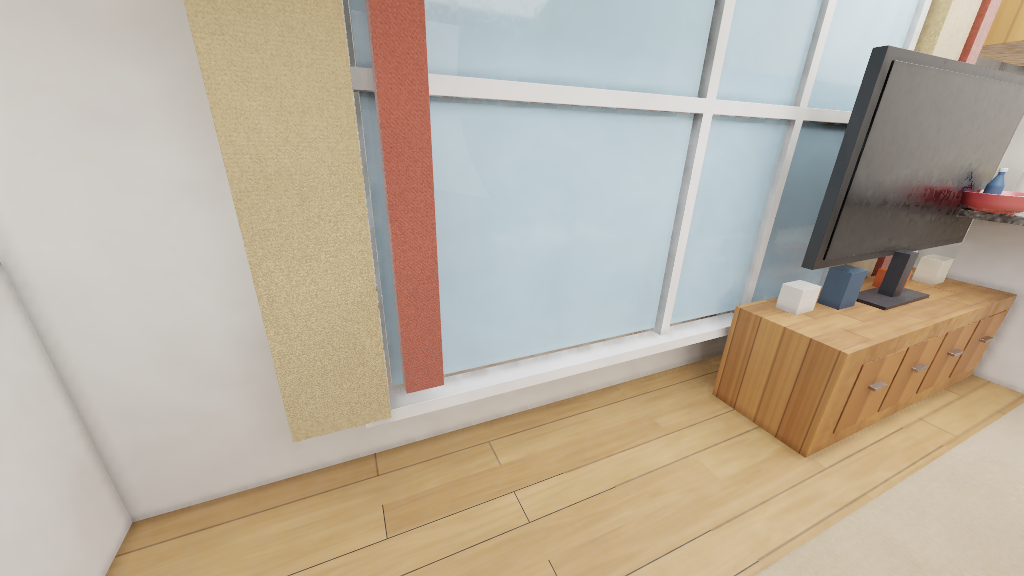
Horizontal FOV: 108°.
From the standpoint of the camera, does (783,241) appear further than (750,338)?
Yes

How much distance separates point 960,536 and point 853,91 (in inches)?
70.71

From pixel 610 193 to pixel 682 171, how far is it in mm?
346

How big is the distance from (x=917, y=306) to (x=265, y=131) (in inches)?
106.01

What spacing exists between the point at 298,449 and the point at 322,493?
0.181m

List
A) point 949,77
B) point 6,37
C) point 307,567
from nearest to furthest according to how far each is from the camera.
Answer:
point 6,37, point 307,567, point 949,77

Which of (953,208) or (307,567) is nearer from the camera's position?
(307,567)

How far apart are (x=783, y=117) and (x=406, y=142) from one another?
156.9 cm

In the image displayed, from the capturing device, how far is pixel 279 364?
101.0cm

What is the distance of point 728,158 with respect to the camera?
1.552 meters

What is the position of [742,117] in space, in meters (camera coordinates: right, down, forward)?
(0.925, -0.684, 1.505)

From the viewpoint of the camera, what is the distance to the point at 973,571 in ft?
3.749

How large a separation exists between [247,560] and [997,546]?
237.3cm

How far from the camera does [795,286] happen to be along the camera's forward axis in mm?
1659

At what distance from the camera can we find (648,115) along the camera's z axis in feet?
4.338

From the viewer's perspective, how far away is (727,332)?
1.846 meters

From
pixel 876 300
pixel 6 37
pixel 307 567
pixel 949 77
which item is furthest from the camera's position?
pixel 876 300

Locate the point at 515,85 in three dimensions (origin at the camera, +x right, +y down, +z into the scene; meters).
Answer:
(0.010, -0.580, 1.074)

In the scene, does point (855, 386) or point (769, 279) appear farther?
point (769, 279)

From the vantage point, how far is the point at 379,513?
50.35 inches

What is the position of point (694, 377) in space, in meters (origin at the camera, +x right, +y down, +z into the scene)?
(1.004, 0.493, 2.064)

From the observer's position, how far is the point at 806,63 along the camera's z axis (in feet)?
5.035

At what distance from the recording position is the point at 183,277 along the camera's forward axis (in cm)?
105.4
